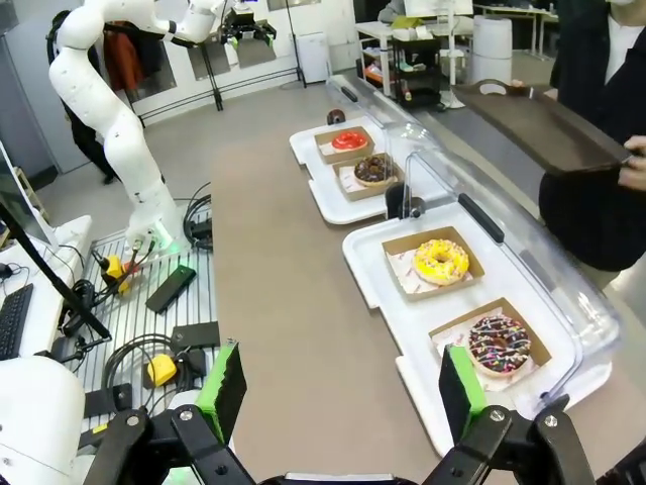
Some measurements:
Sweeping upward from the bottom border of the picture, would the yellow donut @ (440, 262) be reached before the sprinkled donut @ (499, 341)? No.
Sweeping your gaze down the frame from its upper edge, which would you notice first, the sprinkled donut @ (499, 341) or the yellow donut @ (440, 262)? The yellow donut.
